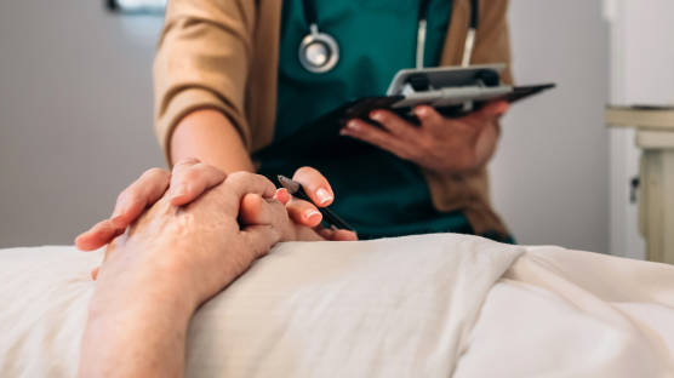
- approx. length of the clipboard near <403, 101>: 29.1 cm
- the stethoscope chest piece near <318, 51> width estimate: 4.7 cm
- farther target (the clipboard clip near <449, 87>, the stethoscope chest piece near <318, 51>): The stethoscope chest piece
